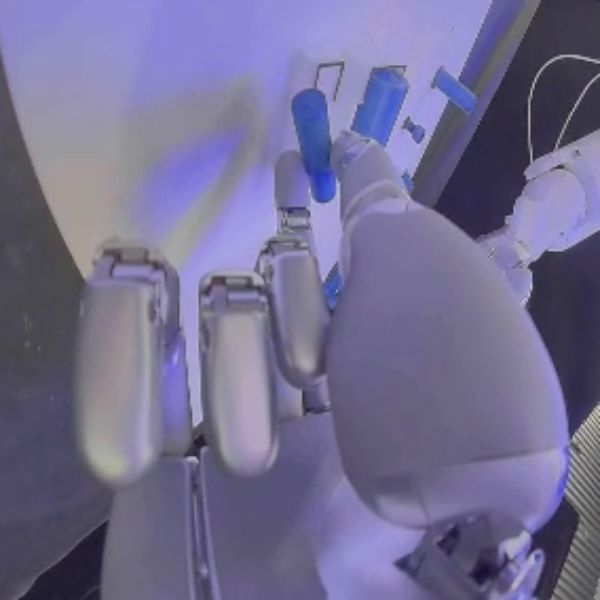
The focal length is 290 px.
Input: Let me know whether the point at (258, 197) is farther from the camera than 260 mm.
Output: no
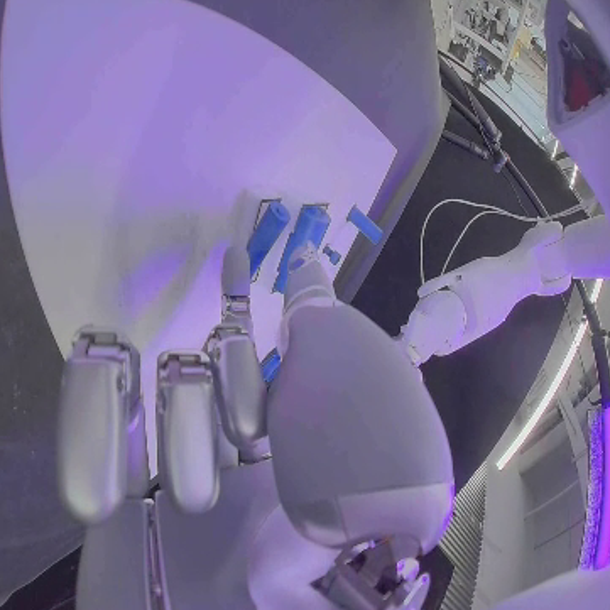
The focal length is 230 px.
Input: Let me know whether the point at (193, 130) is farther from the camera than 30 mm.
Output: yes
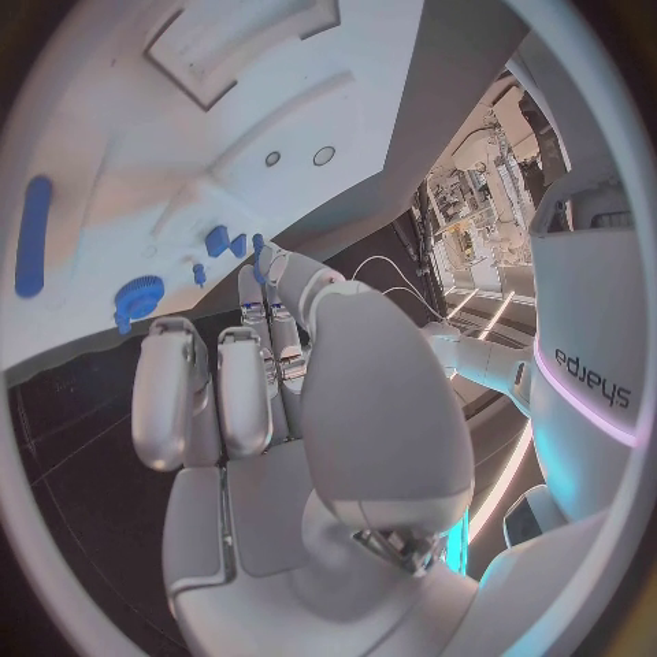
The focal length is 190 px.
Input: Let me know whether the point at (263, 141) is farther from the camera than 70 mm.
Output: yes
